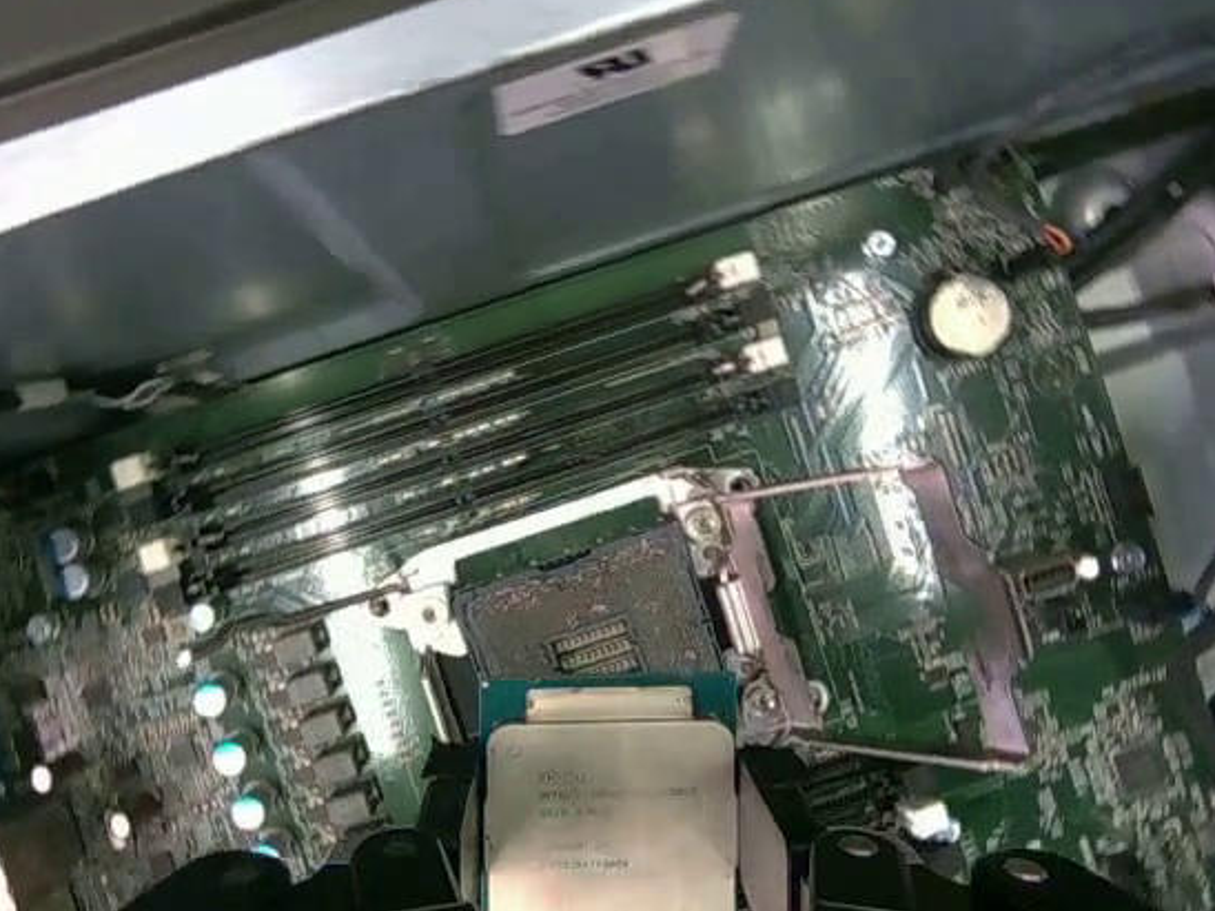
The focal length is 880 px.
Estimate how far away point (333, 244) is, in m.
0.139
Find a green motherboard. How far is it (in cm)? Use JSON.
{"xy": [278, 499], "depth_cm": 22.0}
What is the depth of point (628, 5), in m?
0.071
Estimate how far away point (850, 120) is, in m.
0.168
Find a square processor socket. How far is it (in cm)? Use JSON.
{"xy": [617, 610], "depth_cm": 21.9}
